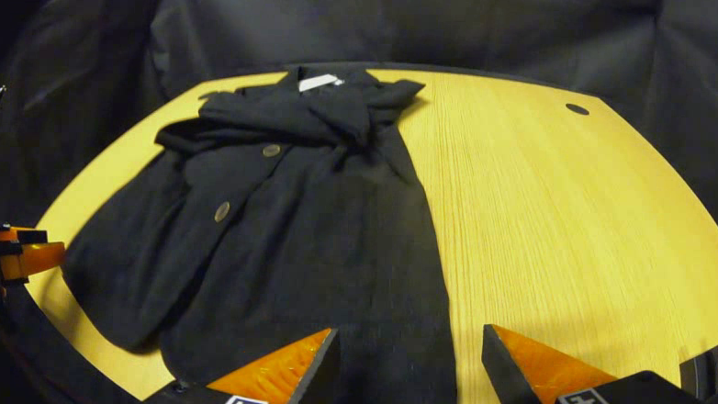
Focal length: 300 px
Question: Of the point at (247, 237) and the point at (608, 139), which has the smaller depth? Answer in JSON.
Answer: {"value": "point at (247, 237)"}

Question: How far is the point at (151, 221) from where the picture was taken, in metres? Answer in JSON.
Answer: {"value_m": 0.264}

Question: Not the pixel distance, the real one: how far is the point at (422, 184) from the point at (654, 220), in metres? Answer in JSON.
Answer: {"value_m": 0.285}

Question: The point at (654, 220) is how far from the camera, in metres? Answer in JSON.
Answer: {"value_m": 0.223}

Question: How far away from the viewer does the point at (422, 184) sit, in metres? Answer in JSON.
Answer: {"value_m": 0.295}

